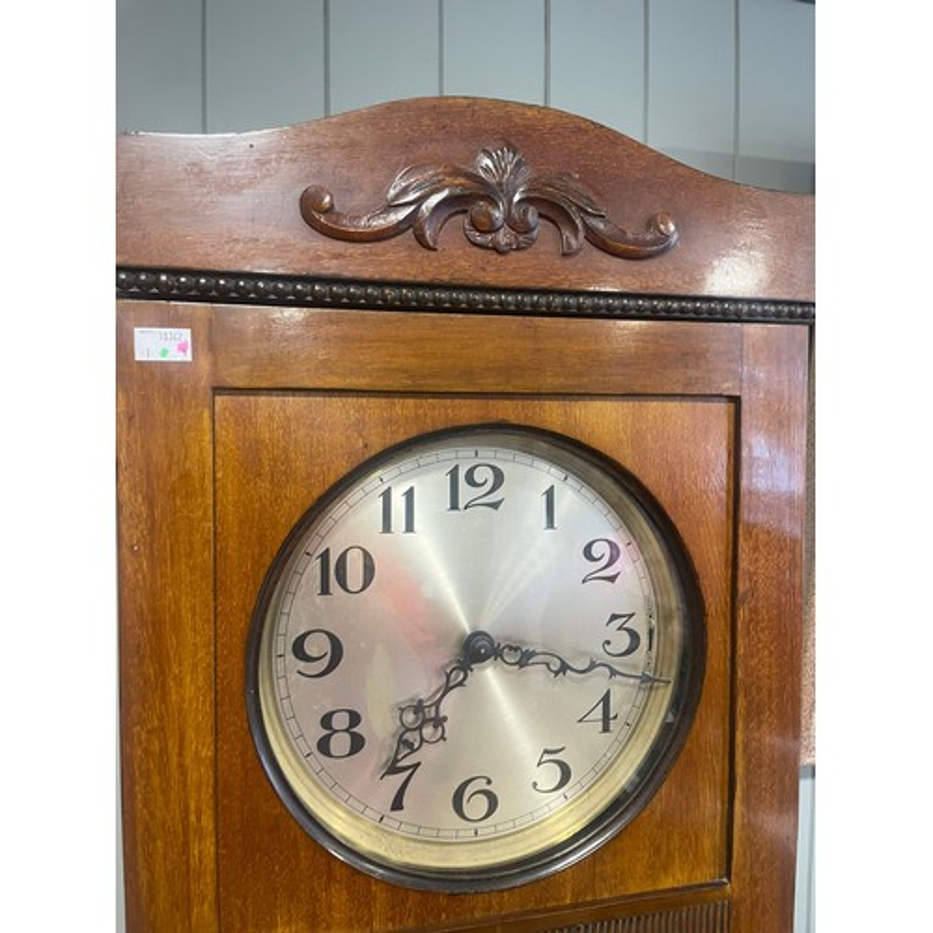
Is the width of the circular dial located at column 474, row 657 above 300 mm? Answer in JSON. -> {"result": false}
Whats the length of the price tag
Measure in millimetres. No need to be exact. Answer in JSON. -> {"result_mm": 26}
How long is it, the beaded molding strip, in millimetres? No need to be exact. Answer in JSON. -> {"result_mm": 327}
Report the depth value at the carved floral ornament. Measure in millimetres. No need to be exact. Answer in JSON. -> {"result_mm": 701}
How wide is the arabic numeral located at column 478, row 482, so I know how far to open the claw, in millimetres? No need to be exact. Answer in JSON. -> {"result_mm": 28}
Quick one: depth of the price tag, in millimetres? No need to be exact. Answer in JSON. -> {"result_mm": 668}
